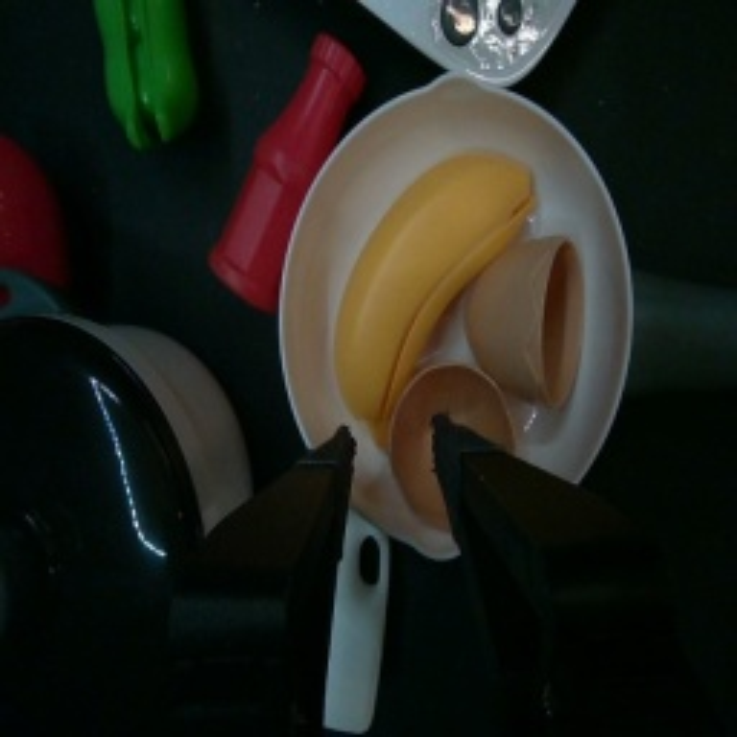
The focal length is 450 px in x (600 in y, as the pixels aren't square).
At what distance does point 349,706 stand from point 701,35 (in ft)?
0.716

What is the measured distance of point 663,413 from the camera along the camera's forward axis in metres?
0.167

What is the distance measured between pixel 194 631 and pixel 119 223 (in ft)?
0.526

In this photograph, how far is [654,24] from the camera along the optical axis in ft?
0.505

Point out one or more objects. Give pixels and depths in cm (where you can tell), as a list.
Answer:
- cream ladle-like dish [591, 260]
- eggshell [433, 401]
- yellow banana [427, 280]
- red bottle [283, 168]: 15.3 cm
- green pepper [145, 64]: 15.5 cm

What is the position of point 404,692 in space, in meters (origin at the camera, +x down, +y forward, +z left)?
(0.104, 0.194, -0.015)

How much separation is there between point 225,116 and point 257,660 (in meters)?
0.158

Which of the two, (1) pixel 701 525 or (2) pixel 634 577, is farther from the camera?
(1) pixel 701 525

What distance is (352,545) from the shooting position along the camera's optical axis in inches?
6.92

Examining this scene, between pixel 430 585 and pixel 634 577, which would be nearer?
pixel 634 577

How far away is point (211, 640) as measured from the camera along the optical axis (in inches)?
2.77

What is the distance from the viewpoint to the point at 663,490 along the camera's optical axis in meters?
0.170

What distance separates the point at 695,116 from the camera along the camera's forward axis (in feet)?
0.509

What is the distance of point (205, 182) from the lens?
18.1cm

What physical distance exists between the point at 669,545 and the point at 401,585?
0.343 ft

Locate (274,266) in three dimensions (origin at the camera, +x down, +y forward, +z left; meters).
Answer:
(-0.028, 0.158, 0.033)

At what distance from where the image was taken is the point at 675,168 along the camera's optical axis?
0.517 feet
